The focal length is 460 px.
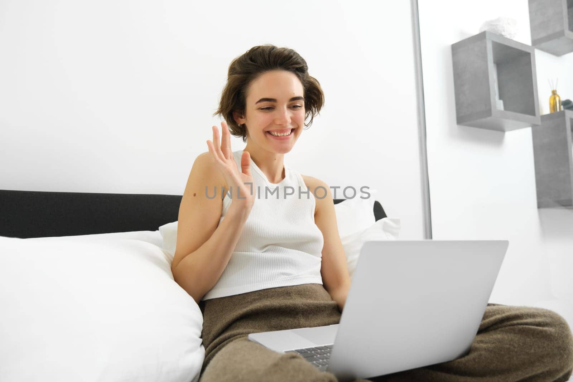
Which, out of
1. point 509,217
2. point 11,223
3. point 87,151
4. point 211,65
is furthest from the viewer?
point 509,217

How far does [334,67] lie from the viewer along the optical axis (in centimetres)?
214

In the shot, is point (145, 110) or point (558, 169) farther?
point (558, 169)

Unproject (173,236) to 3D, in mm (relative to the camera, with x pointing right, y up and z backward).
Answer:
(-321, -129, -1302)

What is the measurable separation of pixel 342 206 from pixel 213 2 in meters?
0.95

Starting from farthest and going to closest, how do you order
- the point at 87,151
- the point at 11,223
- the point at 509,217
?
the point at 509,217, the point at 87,151, the point at 11,223

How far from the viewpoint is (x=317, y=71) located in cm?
208

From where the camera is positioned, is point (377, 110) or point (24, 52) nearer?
point (24, 52)

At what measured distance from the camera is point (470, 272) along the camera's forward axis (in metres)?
0.80

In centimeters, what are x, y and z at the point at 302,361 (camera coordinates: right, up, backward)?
(2, -24, -64)

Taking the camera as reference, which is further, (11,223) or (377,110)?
(377,110)

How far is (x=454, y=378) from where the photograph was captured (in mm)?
839

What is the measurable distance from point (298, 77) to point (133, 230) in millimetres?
710

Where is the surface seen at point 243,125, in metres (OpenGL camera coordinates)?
(-0.14, 0.22, -1.53)

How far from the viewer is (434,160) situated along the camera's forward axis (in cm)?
239

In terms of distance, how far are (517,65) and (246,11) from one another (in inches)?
50.7

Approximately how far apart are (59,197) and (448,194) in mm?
1818

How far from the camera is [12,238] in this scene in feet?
2.77

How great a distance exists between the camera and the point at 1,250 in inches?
31.2

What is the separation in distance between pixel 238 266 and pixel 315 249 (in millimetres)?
241

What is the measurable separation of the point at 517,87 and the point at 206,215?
5.68 ft

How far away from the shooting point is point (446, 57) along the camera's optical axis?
2.46 metres

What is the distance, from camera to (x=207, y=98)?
1761 millimetres
